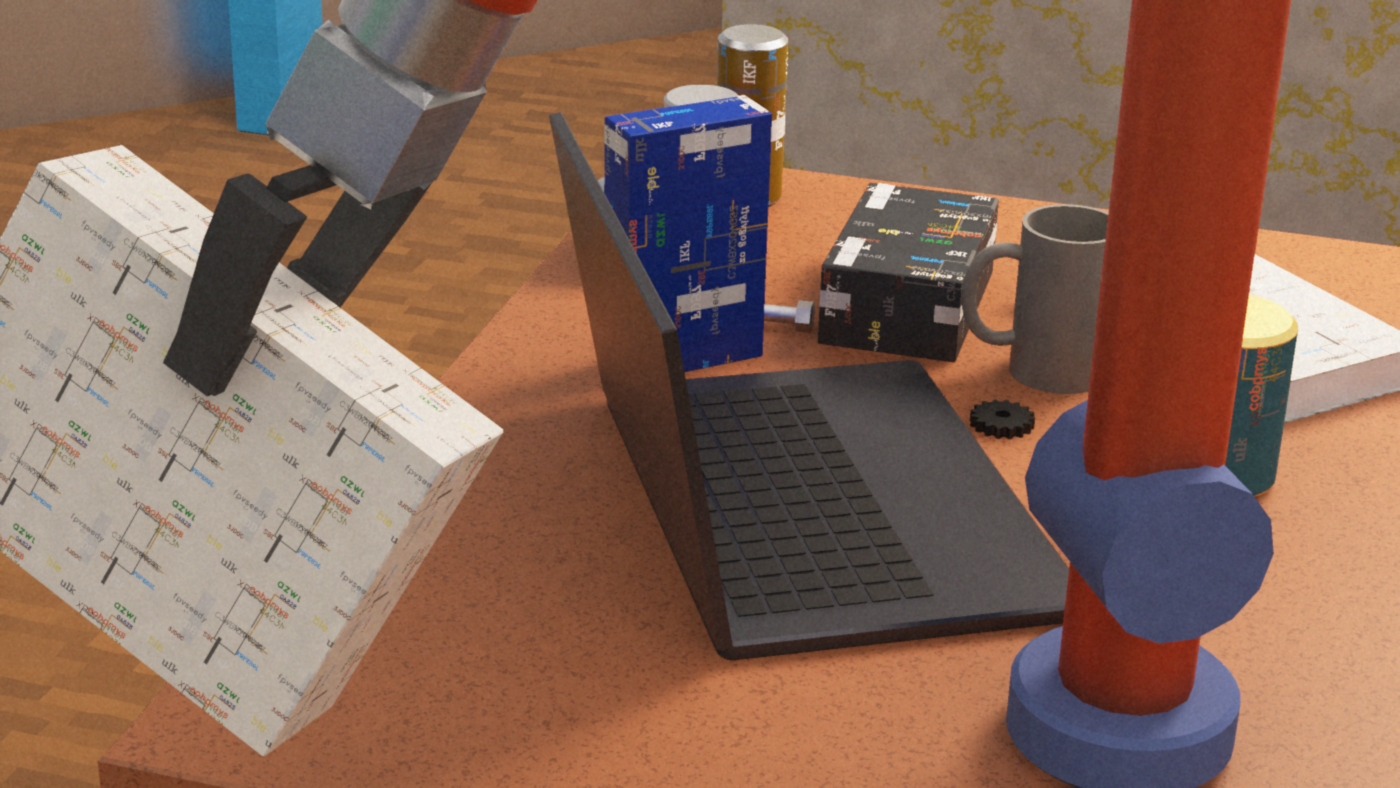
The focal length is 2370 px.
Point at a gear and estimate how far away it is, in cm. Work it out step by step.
Location: (1002, 419)
Edges: (970, 417), (1034, 421)
Size in pixels = √((1034 - 970)² + (421 - 417)²) = 64 px
True size ≈ 4.0 cm
Distance from the camera = focal length · true size / size in pixels = 2370 · 4.0 / 64 = 148.1 cm
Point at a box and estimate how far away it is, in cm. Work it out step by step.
Location: (905, 271)
Edges: (825, 259), (963, 278)
Size in pixels = √((963 - 825)² + (278 - 259)²) = 139 px
True size ≈ 9.4 cm
Distance from the camera = focal length · true size / size in pixels = 2370 · 9.4 / 139 = 160.3 cm
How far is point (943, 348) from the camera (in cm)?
159.0
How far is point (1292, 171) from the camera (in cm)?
207.4
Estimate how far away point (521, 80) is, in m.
4.335
